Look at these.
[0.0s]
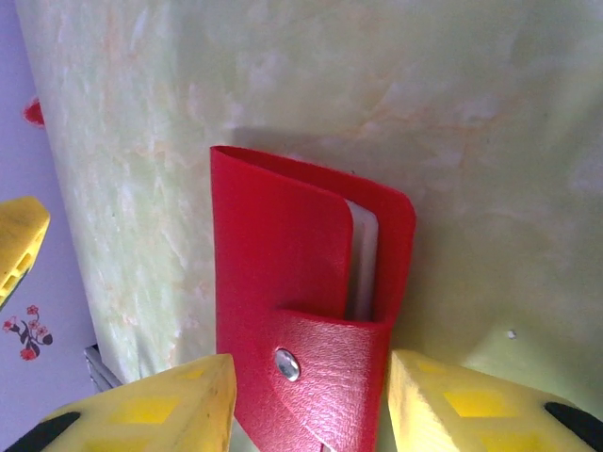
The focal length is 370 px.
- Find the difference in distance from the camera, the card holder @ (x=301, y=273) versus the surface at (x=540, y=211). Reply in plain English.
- The card holder @ (x=301, y=273) sits deeper in the scene than the surface at (x=540, y=211), by 28 millimetres.
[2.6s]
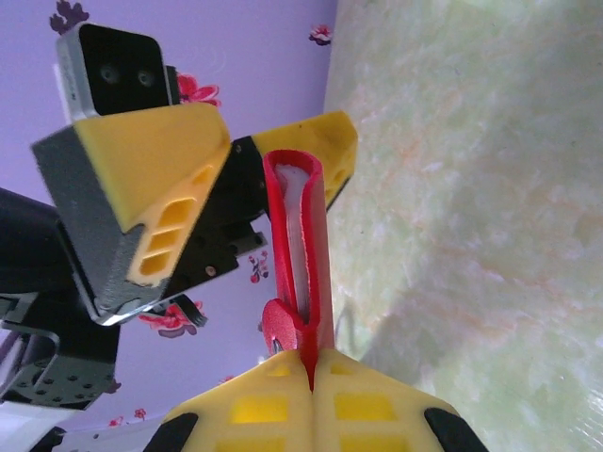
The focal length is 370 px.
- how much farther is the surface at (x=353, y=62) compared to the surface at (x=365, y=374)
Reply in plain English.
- Along the optical axis, the surface at (x=353, y=62) lies beyond the surface at (x=365, y=374) by 447 millimetres.
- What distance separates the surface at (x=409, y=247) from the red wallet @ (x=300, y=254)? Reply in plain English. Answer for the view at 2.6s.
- The straight-line distance between the surface at (x=409, y=247) and the red wallet @ (x=300, y=254) is 308 millimetres.
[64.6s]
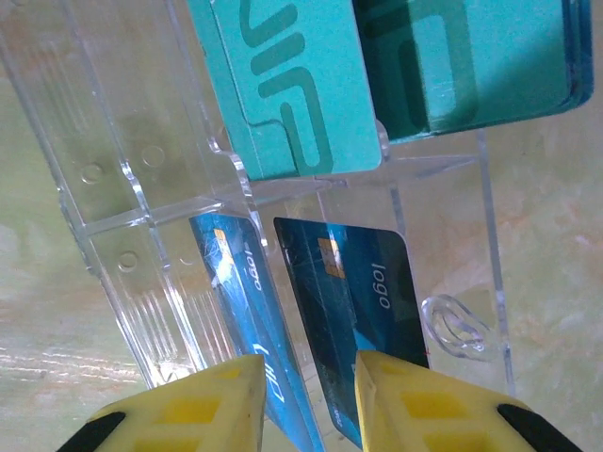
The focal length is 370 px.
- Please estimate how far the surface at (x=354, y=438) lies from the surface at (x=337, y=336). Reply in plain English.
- distance from the surface at (x=354, y=438) to the surface at (x=337, y=336) is roughly 37 millimetres
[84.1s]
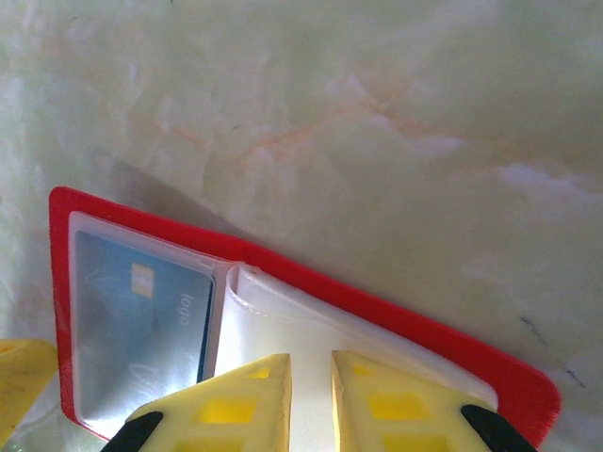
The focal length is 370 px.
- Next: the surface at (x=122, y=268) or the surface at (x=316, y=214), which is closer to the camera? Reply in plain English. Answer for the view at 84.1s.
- Comparing the surface at (x=122, y=268) with the surface at (x=316, y=214), the nearer to the camera is the surface at (x=316, y=214).
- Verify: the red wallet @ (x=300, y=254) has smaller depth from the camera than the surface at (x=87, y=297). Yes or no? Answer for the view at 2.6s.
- Yes.
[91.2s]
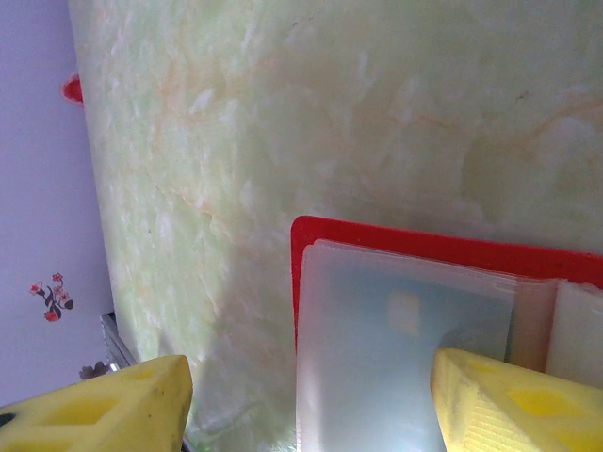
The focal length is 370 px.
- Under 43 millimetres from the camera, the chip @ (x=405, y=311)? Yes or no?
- No.
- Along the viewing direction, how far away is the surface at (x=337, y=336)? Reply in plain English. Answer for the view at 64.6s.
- The surface at (x=337, y=336) sits 104 millimetres from the camera.
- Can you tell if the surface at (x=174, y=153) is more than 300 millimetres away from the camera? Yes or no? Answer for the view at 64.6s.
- No.
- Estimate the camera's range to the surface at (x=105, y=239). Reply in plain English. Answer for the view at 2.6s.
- The depth of the surface at (x=105, y=239) is 104 millimetres.
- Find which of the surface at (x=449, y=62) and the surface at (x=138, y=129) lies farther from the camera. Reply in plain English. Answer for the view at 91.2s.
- Of the surface at (x=449, y=62) and the surface at (x=138, y=129), the one with the larger depth is the surface at (x=138, y=129).
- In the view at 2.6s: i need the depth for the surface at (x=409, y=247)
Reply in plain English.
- The estimated depth of the surface at (x=409, y=247) from the camera is 385 millimetres.
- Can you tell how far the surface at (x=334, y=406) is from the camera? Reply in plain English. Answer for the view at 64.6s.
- The camera sees the surface at (x=334, y=406) at a depth of 117 millimetres.
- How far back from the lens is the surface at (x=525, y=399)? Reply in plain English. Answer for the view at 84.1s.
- The depth of the surface at (x=525, y=399) is 80 millimetres.
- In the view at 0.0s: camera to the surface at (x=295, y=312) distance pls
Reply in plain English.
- The depth of the surface at (x=295, y=312) is 101 millimetres.
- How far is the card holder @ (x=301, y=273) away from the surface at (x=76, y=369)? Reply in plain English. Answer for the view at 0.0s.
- As the crow flies, the card holder @ (x=301, y=273) to the surface at (x=76, y=369) is 546 millimetres.
